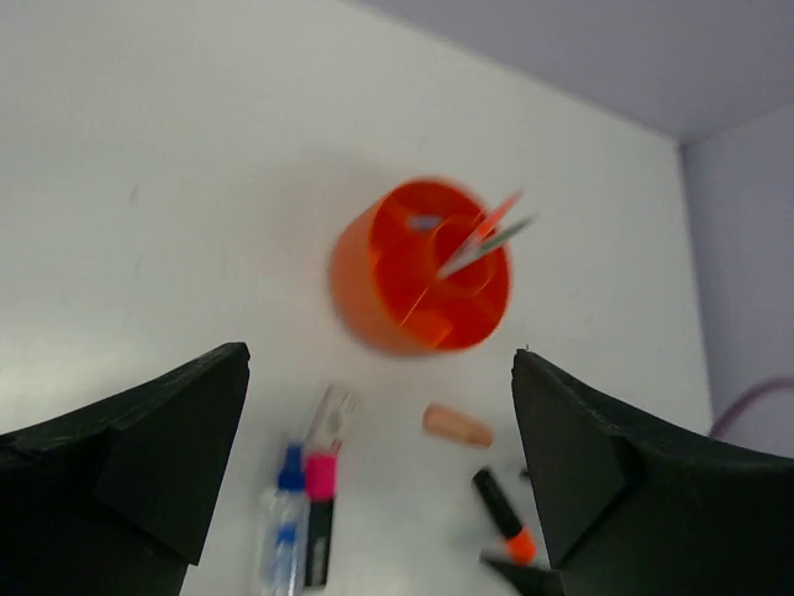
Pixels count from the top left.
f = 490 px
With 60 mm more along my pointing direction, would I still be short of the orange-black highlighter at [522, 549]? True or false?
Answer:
False.
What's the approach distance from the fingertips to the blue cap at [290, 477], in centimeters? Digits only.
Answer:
5.6
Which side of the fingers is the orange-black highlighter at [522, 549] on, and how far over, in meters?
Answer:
right: 0.135
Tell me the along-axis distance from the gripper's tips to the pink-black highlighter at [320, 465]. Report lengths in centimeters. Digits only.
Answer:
7.2
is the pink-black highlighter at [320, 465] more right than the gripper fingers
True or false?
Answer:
False.
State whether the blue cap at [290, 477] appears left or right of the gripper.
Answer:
left
